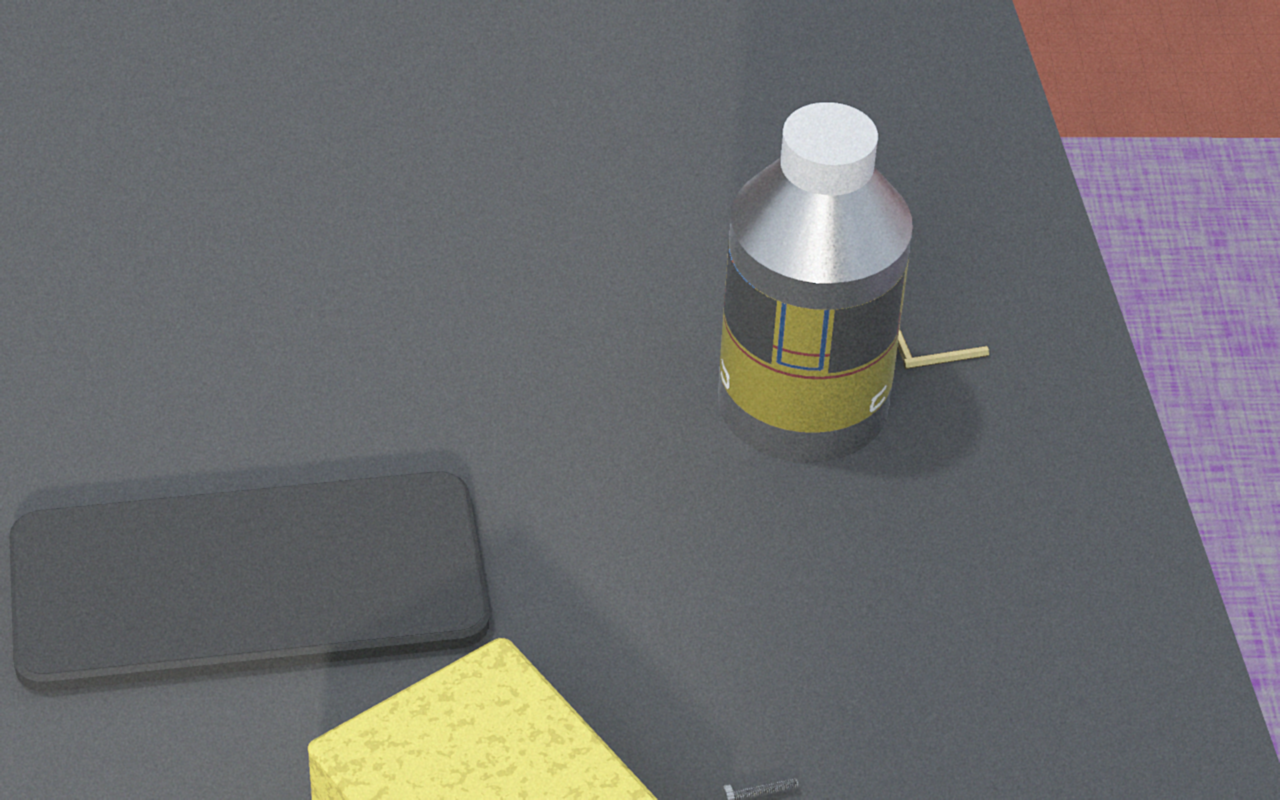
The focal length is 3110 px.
> Please compute the straight-line distance between the bottle at (814,292) and the bolt at (757,790).
16.2 centimeters
> Does the bottle at (814,292) fit in 10 centimeters of space side to side? (yes/no)
yes
> What distance is the bolt at (757,790) from the camera at?
95.4 centimeters
